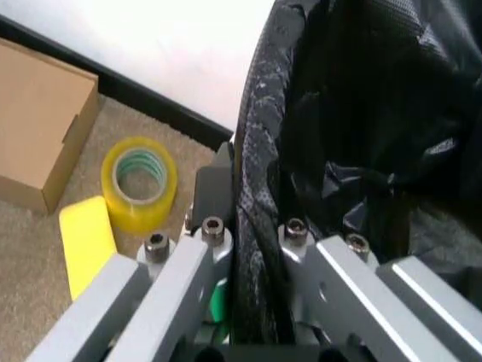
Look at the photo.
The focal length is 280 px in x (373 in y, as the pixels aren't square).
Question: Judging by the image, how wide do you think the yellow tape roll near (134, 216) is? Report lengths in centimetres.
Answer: 11.7 cm

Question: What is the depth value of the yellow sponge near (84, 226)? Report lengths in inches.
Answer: 15.7 in

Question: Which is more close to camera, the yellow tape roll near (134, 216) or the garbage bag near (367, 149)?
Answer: the garbage bag

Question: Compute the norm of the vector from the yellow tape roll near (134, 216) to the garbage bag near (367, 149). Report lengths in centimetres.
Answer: 33.9 cm

